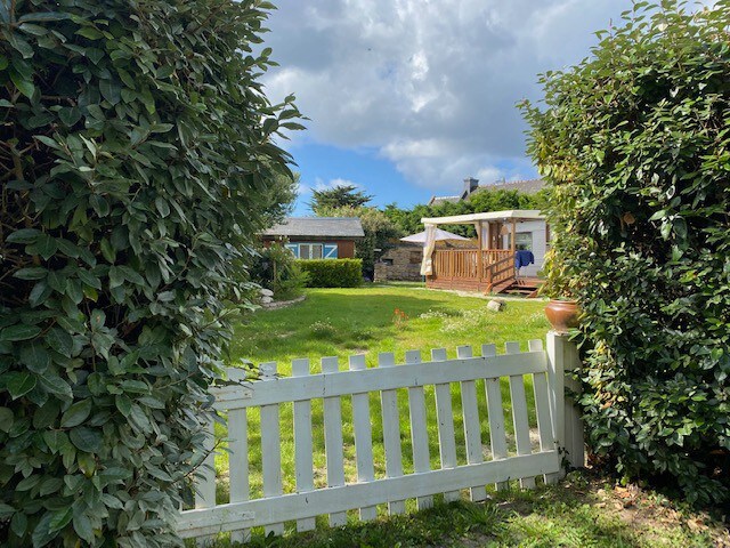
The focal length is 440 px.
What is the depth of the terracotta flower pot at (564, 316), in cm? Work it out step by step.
Edge pixels: (544, 311), (579, 311)
Real span ≈ 22.3 cm
Span in pixels = 579 - 544 = 35 px
Distance = focal length * real span / span in pixels = 440 * 22.3 / 35 = 280.3 cm
